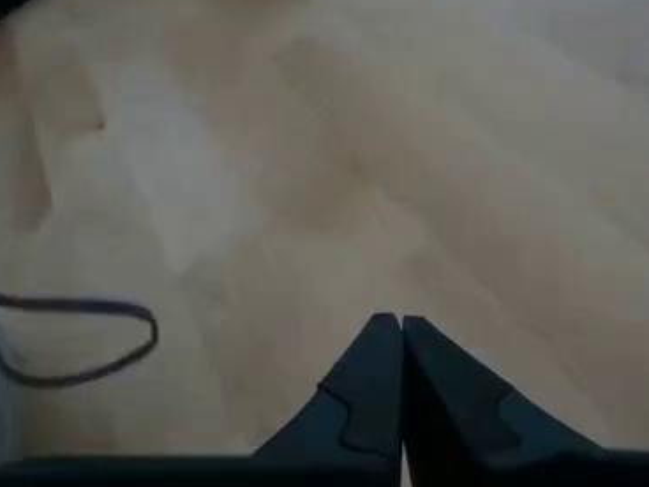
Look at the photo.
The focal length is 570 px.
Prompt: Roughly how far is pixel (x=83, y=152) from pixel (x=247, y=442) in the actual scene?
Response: 20.0 cm.

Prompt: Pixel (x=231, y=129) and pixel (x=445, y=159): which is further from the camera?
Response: Pixel (x=231, y=129).

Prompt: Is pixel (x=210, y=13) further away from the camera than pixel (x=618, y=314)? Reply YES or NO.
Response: YES.

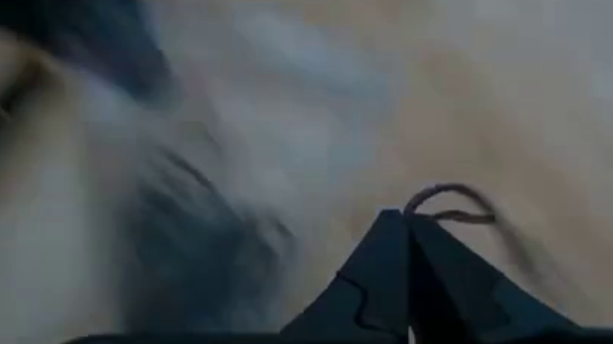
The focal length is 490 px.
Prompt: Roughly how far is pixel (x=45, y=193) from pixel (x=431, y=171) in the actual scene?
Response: 22.3 cm.

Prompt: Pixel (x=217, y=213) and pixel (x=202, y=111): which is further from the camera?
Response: Pixel (x=202, y=111).

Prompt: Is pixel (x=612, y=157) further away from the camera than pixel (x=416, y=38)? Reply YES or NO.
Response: NO.

